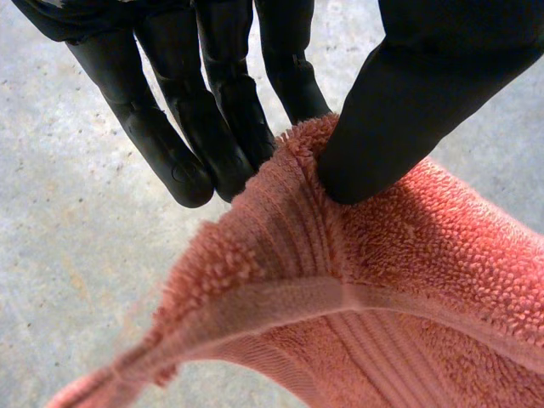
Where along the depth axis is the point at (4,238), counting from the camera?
~66.0 cm
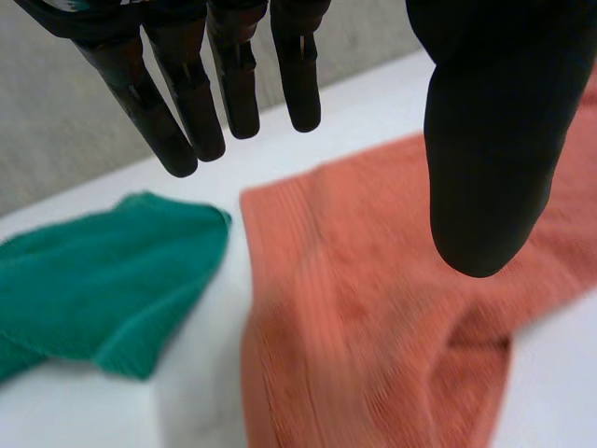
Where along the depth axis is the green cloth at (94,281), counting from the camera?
~29.0 cm
